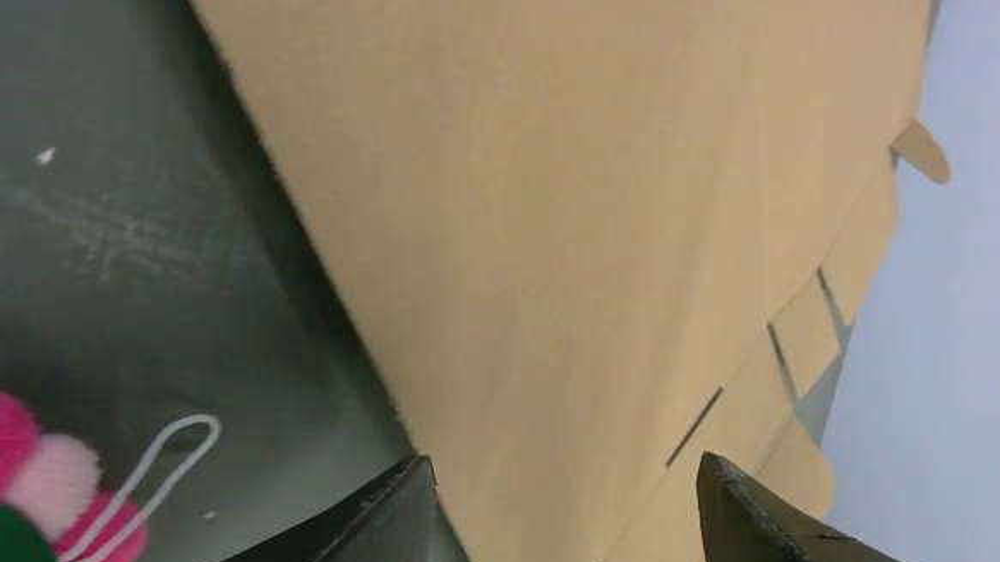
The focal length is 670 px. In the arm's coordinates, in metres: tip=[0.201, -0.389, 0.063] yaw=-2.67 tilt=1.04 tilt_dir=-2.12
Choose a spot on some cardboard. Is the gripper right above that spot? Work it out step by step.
Cardboard: pixel (577, 187)
Going straight down, the gripper lands at: (411, 415)
Offset right in the image ≈ 0.079 m
Offset up in the image ≈ 0.049 m
Image right, in the arm's axes = (cos(yaw), sin(yaw)) = (cos(-2.67), sin(-2.67)) = (-0.891, -0.454)
Image up, in the arm's axes = (-sin(yaw), cos(yaw)) = (0.454, -0.891)
Move = offset right × image right + offset up × image up = 0.079 × (-0.891, -0.454) + 0.049 × (0.454, -0.891) = (-0.048, -0.080) m
New position = tip + move = (0.201, -0.389) + (-0.048, -0.080) = (0.153, -0.469) m
Length of the move = √((-0.048)² + (-0.080)²) = 0.093 m
Lined up (within 0.02 m)? 0.093 ≥ 0.02, so no
